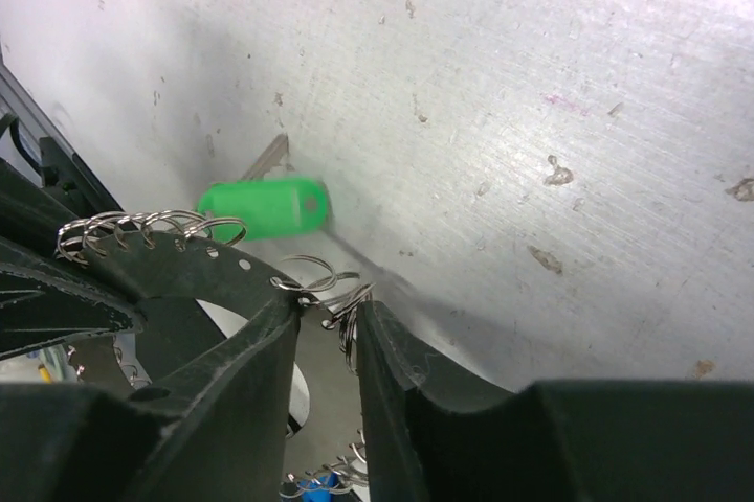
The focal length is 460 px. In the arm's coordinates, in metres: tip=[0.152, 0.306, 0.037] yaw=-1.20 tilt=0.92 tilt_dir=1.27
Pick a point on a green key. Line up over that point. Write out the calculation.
Green key: pixel (280, 206)
Spot straight below the gripper: (386, 278)
Error right in the picture ≈ -0.034 m
Error up in the picture ≈ 0.025 m
Picture right, in the arm's axes = (cos(yaw), sin(yaw)) = (cos(-1.20), sin(-1.20)) = (0.362, -0.932)
Picture up, in the arm's axes = (-sin(yaw), cos(yaw)) = (0.932, 0.362)
Move = error right * picture right + error up * picture up = -0.034 * (0.362, -0.932) + 0.025 * (0.932, 0.362) = (0.011, 0.041) m
Target = tip + move = (0.152, 0.306) + (0.011, 0.041) = (0.163, 0.347) m
Distance to move = sqrt(0.011^2 + 0.041^2) = 0.042 m
Lined up before moving (within 0.02 m)? 0.042 >= 0.02, so no
